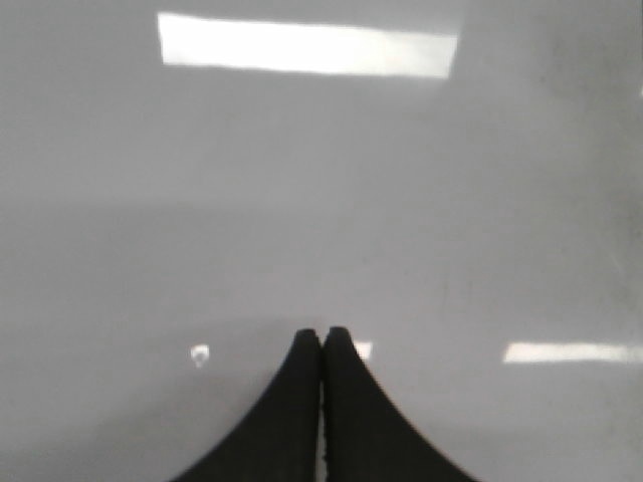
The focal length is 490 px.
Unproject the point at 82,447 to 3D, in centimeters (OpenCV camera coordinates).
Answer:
(-6.8, 6.1, 13.9)

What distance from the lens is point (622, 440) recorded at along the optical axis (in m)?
0.155

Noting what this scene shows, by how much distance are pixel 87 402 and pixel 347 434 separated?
0.328ft

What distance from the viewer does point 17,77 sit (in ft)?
0.502

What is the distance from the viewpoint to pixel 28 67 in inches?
6.05

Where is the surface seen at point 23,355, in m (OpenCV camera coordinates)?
(-0.086, 0.036, 0.141)

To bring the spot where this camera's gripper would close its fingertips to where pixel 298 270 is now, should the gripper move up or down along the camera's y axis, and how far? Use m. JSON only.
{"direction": "up", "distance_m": 0.019}

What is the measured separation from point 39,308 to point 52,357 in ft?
0.048

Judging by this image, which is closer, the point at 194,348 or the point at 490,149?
the point at 194,348

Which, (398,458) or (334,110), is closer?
(398,458)

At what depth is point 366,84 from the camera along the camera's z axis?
0.167 meters

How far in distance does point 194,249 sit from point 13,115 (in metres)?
0.069

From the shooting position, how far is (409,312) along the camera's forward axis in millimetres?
154

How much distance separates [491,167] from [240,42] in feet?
0.307

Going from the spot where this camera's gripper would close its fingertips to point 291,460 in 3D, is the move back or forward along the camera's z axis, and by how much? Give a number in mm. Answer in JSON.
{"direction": "back", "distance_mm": 52}

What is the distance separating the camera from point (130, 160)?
153 millimetres

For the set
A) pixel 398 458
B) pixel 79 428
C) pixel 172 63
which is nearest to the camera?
pixel 398 458

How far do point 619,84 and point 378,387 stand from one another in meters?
0.157

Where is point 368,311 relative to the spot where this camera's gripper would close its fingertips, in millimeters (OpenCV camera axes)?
(13, -6, 36)

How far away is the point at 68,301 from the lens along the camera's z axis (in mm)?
144

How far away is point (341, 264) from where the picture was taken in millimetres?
156

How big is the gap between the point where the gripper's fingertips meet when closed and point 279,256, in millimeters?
46

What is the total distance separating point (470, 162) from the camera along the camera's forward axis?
0.167m

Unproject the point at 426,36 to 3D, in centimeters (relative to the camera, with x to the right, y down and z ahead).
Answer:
(3.5, -6.8, 17.2)

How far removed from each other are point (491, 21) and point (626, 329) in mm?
114

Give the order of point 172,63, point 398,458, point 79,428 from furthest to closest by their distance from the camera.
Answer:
point 172,63 > point 79,428 > point 398,458
